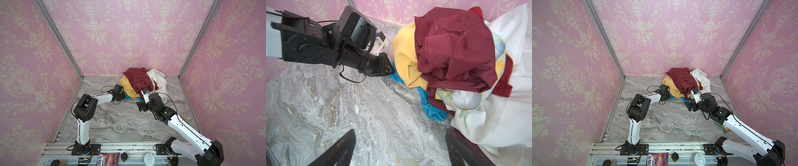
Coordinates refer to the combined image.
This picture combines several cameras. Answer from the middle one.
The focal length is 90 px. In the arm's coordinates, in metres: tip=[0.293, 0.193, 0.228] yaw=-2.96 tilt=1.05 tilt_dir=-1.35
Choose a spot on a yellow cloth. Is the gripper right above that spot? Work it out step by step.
Yellow cloth: pixel (402, 57)
Spot straight below the gripper: (404, 142)
Error right in the picture ≈ 0.007 m (as if seen from straight overhead; perspective puts the point's pixel left of the landing spot)
Error up in the picture ≈ 0.219 m
Picture right, in the arm's axes = (cos(yaw), sin(yaw)) = (cos(-2.96), sin(-2.96)) = (-0.984, -0.181)
Picture up, in the arm's axes = (-sin(yaw), cos(yaw)) = (0.181, -0.984)
Move = error right * picture right + error up * picture up = 0.007 * (-0.984, -0.181) + 0.219 * (0.181, -0.984) = (0.033, -0.217) m
Target = tip + move = (0.293, 0.193) + (0.033, -0.217) = (0.326, -0.024) m
Length of the move = sqrt(0.033^2 + (-0.217)^2) = 0.219 m
Lined up (within 0.02 m)? 0.219 >= 0.02, so no
